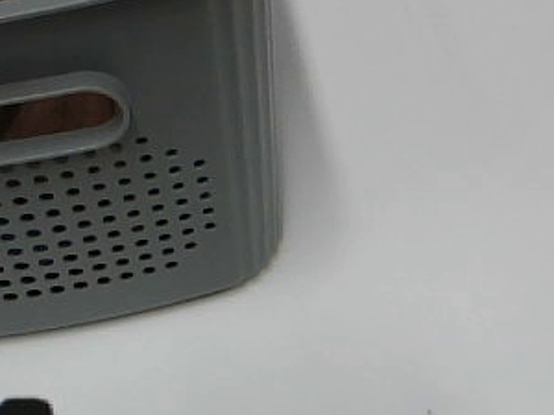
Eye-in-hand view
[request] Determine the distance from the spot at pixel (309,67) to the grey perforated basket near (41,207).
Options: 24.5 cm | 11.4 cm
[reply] 24.5 cm
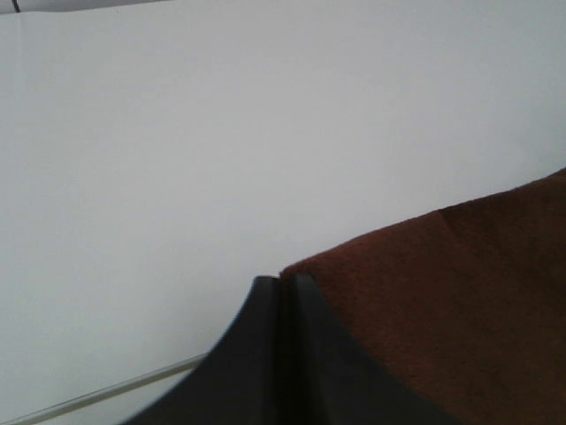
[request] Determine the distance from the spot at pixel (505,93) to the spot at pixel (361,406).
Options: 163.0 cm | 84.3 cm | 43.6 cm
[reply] 43.6 cm
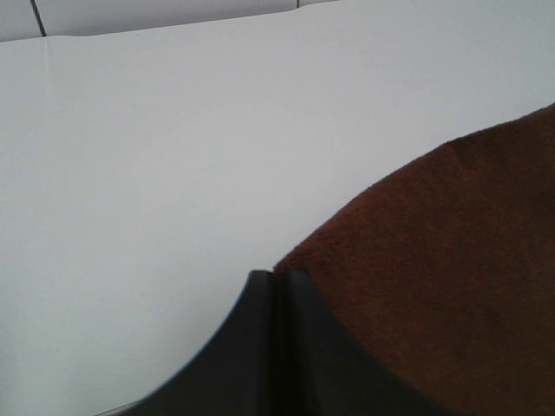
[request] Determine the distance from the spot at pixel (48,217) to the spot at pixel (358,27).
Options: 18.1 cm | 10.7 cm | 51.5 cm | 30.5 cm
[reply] 51.5 cm
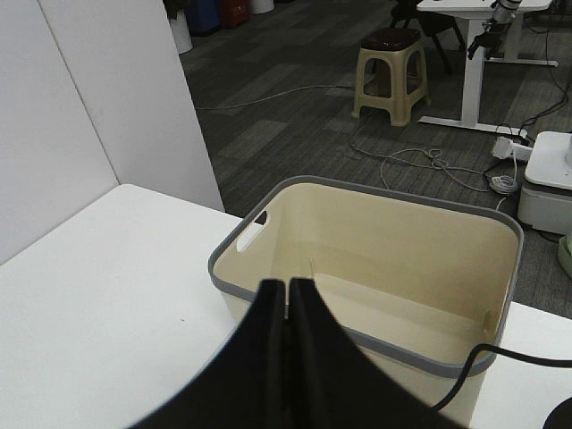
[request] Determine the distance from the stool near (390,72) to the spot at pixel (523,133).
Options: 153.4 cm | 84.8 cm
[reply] 84.8 cm
